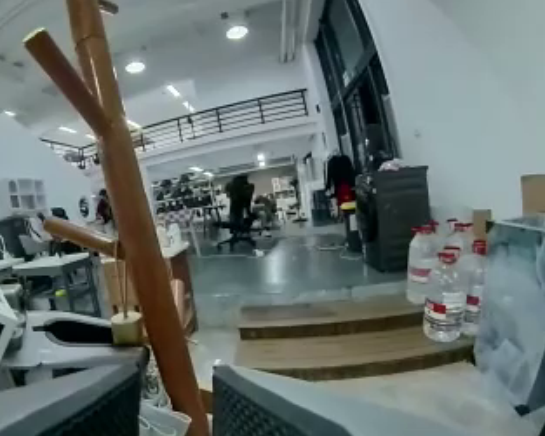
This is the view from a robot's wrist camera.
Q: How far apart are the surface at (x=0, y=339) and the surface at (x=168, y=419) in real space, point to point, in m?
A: About 0.154 m apart.
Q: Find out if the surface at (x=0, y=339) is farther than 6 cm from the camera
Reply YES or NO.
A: YES
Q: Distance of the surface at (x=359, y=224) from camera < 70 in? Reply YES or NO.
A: NO
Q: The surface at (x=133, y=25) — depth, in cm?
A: 167.0 cm, roughly.
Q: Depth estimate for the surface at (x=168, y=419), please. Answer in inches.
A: That's 6.9 in.
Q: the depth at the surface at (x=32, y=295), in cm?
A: 182.7 cm or so.
